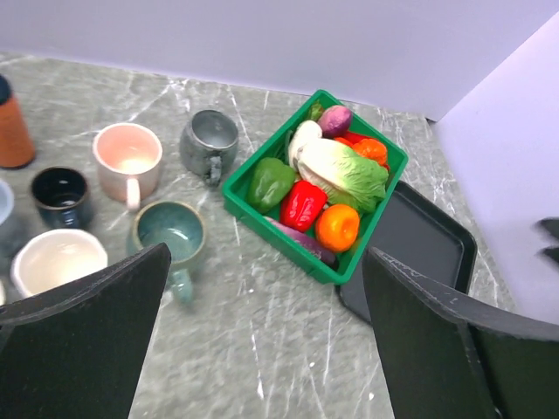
Input: For alignment with the pink mug at 127,148, would you move the gripper left or right?
Output: Left.
Input: What is the current distance between the fingertips and the white cup at 61,257?
Output: 338 mm.
Input: What's the distance from my viewpoint to the dark blue cup at 61,194?
Output: 469 mm.
Input: Q: lateral offset of the teal glazed mug at 171,223 from the end effector's fingertips.
Output: 149 mm to the left.
Input: If the hand keeps moving straight where it points, how far until the fingertips are level with the pink mug at 127,148?
Output: 312 mm.
Input: Must the end effector translate rightward to align with the dark blue cup at 61,194?
Output: No.
